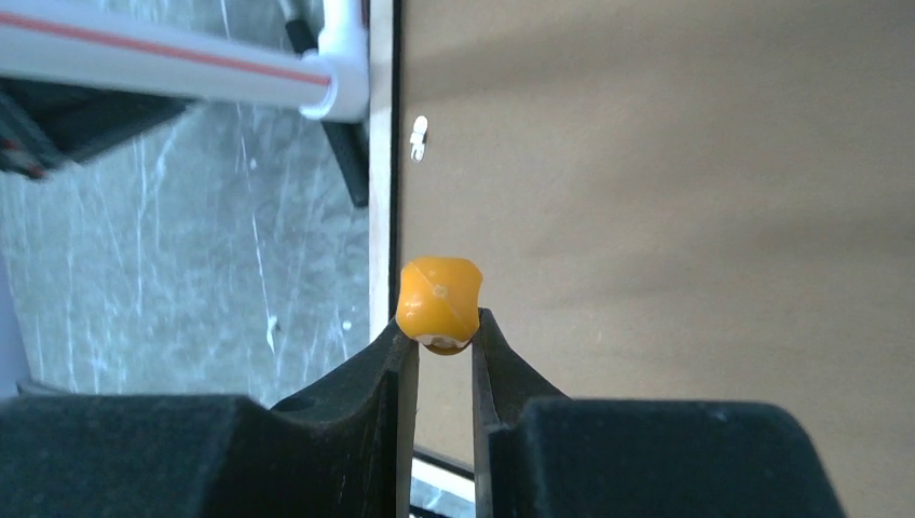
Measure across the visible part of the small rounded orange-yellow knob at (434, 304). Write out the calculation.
Actual size: about 1.9 cm
Opposite edges: (398, 302), (476, 307)
Apparent size = sqrt((476 - 398)^2 + (307 - 302)^2) = 78 px
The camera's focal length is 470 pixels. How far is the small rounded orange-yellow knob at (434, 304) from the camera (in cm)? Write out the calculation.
Distance = focal length * actual size / apparent size = 470 * 1.9 / 78 = 11.4 cm
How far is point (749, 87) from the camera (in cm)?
19.2
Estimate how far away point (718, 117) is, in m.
0.20
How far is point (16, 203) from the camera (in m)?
0.56
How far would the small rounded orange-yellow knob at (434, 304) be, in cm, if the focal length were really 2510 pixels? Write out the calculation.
Distance = focal length * actual size / apparent size = 2510 * 1.9 / 78 = 61.1 cm
